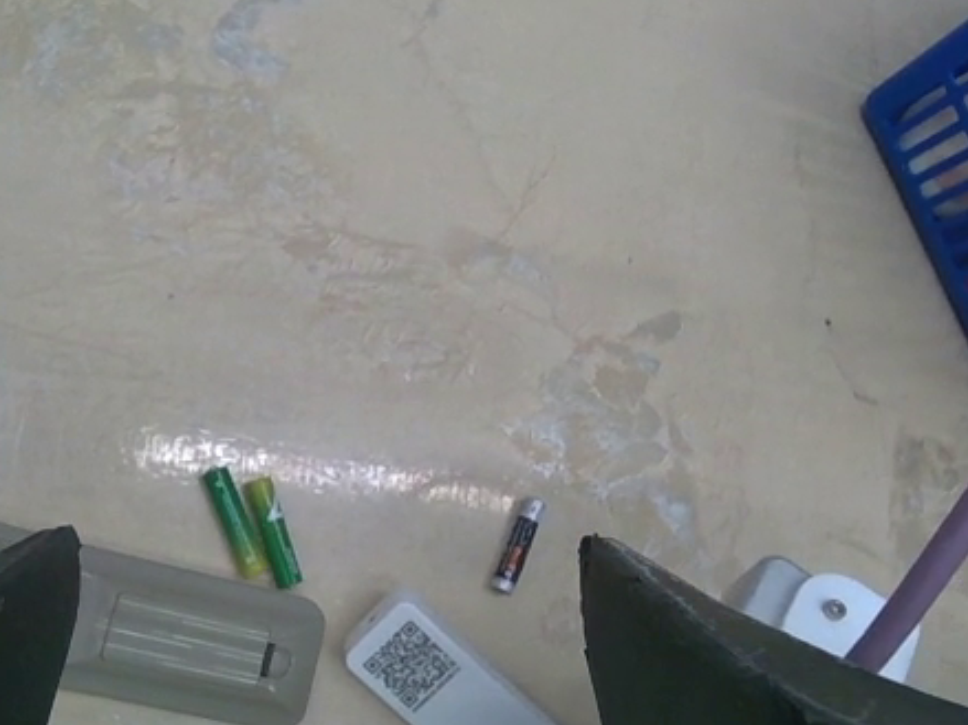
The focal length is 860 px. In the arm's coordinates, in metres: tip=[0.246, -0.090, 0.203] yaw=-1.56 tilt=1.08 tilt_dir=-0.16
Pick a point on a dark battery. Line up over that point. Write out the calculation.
Dark battery: pixel (517, 545)
Spot straight below the gripper: (194, 575)
Gap right in the image ≈ 0.135 m
Gap up in the image ≈ 0.015 m
Image right, in the arm's axes = (cos(yaw), sin(yaw)) = (cos(-1.56), sin(-1.56)) = (0.011, -1.000)
Image up, in the arm's axes = (-sin(yaw), cos(yaw)) = (1.000, 0.011)
Move = gap right × image right + gap up × image up = 0.135 × (0.011, -1.000) + 0.015 × (1.000, 0.011) = (0.016, -0.135) m
Target = tip + move = (0.246, -0.090) + (0.016, -0.135) = (0.262, -0.225) m
Distance to move = √(0.016² + (-0.135)²) = 0.136 m
Lined up before moving (within 0.02 m)? 0.136 ≥ 0.02, so no
